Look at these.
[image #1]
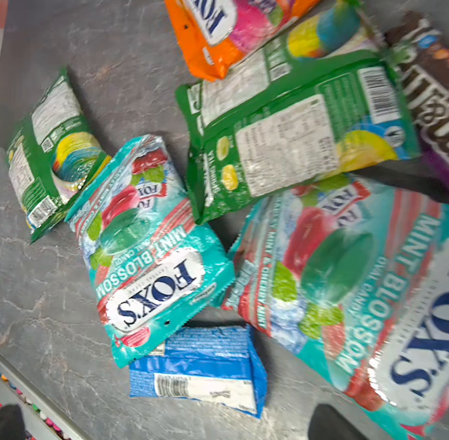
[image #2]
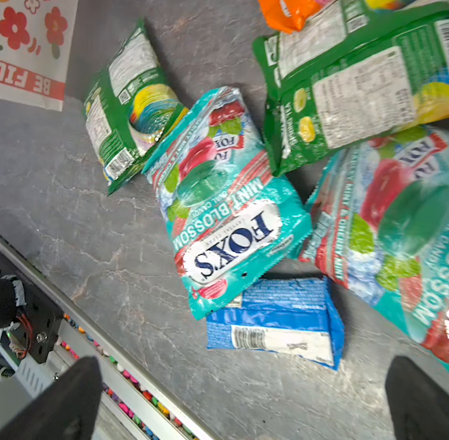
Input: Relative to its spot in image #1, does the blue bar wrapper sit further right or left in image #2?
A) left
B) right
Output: B) right
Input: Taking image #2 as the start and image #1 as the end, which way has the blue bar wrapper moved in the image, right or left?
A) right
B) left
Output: B) left
